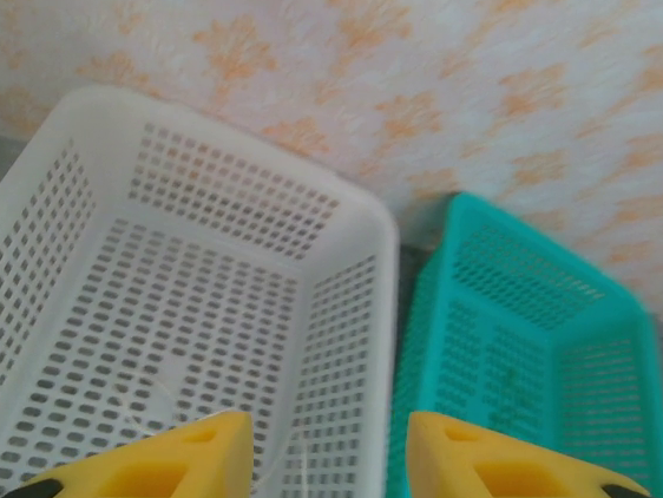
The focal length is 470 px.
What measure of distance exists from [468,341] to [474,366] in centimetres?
2.7

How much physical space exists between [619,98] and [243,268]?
33.6 centimetres

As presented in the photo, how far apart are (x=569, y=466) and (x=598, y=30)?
335 mm

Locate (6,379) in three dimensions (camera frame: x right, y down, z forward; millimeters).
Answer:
(-211, 85, 292)

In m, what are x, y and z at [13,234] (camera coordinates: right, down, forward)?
(-0.188, -0.009, 0.269)

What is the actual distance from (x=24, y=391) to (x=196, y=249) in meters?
0.167

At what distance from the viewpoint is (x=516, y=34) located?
0.316 meters

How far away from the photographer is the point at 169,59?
33.0 centimetres

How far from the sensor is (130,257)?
38.0 centimetres

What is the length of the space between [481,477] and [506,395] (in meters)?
0.468

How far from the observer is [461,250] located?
498 mm

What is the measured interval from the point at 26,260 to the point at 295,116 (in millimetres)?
219

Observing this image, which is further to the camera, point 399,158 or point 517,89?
point 399,158

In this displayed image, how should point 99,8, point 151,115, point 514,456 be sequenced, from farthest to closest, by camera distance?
point 151,115 > point 99,8 > point 514,456

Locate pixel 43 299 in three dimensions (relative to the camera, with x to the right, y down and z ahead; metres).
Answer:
(-0.202, 0.035, 0.319)

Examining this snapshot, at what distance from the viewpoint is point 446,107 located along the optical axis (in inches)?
14.58

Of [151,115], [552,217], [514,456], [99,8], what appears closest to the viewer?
[514,456]

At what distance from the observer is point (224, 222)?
41.1 centimetres

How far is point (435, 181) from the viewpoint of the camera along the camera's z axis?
1.464 feet

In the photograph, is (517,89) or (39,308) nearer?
(39,308)

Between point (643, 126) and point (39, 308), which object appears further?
point (643, 126)

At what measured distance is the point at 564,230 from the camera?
1.703 feet

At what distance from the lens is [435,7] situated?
30.0 cm
